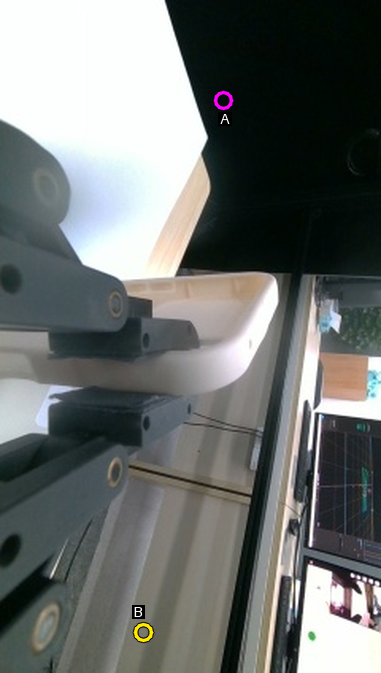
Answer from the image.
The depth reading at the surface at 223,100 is 1.37 m.
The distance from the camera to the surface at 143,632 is 1.18 m.
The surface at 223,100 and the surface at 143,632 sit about 1.99 m from each other.
